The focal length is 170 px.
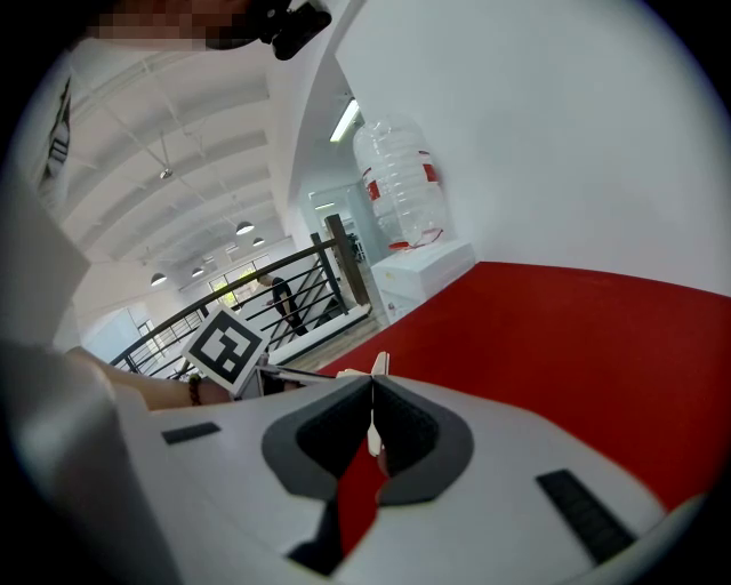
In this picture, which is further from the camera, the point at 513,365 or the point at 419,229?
the point at 419,229

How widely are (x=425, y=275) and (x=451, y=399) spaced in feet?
1.396

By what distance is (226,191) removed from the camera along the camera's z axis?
365.5 cm

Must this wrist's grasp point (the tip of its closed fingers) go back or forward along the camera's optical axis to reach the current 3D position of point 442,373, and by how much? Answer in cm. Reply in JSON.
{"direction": "forward", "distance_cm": 13.4}

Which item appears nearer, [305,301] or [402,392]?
[402,392]

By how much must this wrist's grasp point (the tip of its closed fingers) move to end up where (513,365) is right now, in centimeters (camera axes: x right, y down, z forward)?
(21.8, 5.7, 8.8)

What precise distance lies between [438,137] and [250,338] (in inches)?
29.21

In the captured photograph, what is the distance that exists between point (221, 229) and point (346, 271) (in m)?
5.152

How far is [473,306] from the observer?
1.174 ft

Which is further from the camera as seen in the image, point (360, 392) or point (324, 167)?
point (324, 167)

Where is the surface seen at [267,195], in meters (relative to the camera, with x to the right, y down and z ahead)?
(-3.209, -2.992, 4.575)

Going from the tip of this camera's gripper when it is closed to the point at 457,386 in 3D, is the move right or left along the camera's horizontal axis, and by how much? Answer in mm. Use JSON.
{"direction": "right", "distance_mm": 132}

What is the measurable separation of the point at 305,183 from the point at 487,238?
4.586 metres

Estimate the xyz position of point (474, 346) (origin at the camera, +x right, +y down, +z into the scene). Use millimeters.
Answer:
(182, 97, 260)

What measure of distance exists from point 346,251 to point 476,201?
1.697 meters

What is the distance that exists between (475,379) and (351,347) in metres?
1.630

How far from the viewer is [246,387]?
125mm

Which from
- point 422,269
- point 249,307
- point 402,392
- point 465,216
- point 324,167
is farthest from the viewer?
point 324,167

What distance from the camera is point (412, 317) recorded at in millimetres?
418

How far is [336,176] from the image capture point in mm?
4170

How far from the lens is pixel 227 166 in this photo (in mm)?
2876

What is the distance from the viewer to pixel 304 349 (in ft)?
6.270

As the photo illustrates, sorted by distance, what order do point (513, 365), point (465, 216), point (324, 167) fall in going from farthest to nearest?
1. point (324, 167)
2. point (465, 216)
3. point (513, 365)

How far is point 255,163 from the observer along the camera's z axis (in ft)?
11.261

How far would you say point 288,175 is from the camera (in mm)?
2287

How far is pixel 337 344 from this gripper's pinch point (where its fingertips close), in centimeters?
188.2

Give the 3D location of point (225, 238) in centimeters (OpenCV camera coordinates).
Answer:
(-455.0, -165.1, 438.2)
